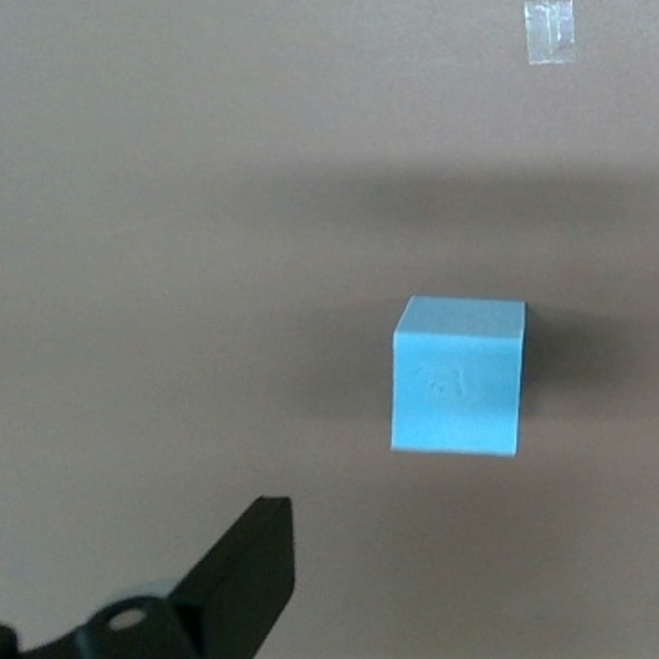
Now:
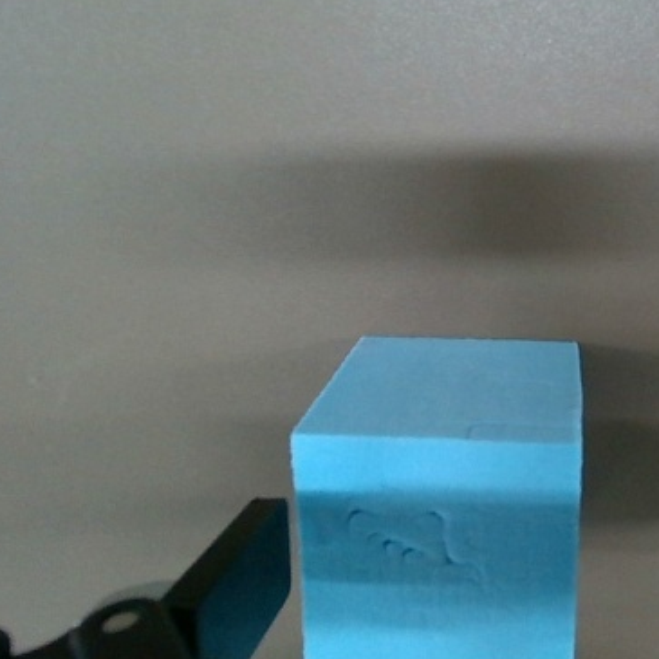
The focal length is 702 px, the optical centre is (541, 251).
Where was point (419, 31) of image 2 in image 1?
[450, 134]
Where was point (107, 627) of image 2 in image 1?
on the gripper
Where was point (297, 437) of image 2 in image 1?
[397, 319]
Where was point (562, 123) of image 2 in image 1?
[518, 180]
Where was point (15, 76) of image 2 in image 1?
[247, 148]
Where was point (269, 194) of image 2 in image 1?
[370, 209]
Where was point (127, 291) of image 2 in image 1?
[292, 257]
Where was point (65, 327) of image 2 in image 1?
[257, 275]
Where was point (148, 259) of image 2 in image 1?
[305, 240]
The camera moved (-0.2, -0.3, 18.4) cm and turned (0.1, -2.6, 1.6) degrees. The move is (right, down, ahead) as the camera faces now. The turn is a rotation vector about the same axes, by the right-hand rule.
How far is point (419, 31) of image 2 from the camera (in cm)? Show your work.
Match in image 1: (450, 134)
Lens distortion: small
Without the rotation = (450, 134) rotated by (-0.1, 2.6, -1.6) degrees = (479, 138)
Shift in y = 138 − 31 = 107 px
Pixels from centre = 138 − 251 = -113 px
Depth = (focal length × move down − pixels from centre × move ahead) / shift = (702 × (-0.3) − (-113) × 18.4) / 107 = (-210.6 − (-2079.2)) / 107 = 1868.6 / 107 = 17.5 cm
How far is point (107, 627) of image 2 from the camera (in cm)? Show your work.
Match in image 1: it moves with the camera, so can't triangulate
Depth by eye ≈ 10.2 cm
